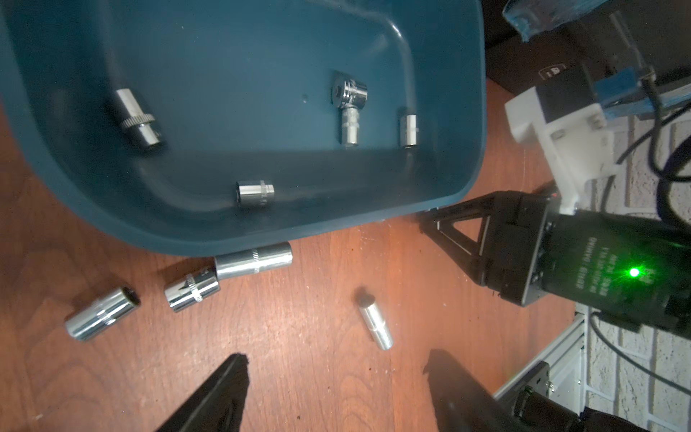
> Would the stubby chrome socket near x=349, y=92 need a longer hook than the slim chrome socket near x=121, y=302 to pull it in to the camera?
Yes
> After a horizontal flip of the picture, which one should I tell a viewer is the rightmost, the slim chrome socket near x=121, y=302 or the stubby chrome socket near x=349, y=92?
The slim chrome socket
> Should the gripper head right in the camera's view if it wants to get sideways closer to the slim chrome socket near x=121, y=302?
No
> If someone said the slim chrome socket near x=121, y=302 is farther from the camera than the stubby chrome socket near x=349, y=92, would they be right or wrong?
Wrong
